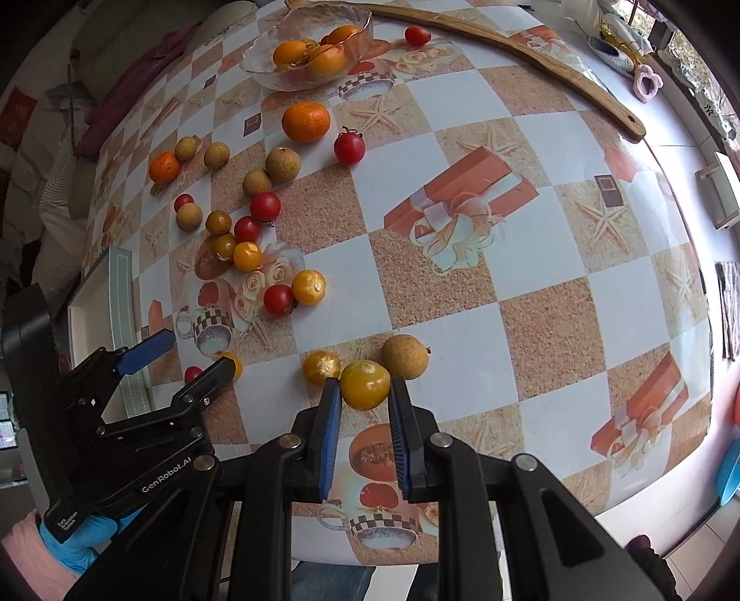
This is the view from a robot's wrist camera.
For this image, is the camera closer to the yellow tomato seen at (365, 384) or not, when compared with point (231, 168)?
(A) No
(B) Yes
B
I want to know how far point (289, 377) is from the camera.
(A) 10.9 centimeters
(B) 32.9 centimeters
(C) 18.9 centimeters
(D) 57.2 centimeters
C
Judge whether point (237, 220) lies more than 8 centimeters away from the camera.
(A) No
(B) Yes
B
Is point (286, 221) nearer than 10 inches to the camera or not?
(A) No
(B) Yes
B
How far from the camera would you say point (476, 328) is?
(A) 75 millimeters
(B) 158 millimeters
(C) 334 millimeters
B
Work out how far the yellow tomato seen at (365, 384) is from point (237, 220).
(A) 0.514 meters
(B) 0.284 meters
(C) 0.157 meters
C
